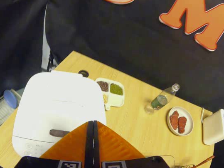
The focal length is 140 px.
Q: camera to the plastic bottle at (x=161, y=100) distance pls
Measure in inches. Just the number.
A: 20.5
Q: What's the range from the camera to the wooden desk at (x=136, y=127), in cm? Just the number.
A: 52.0
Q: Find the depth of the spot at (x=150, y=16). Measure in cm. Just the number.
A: 55.2
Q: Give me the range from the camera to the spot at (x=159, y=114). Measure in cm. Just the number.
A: 61.7
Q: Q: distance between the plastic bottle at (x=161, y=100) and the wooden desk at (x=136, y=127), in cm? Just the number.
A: 16.2
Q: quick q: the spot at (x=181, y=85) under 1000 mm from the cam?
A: Yes.
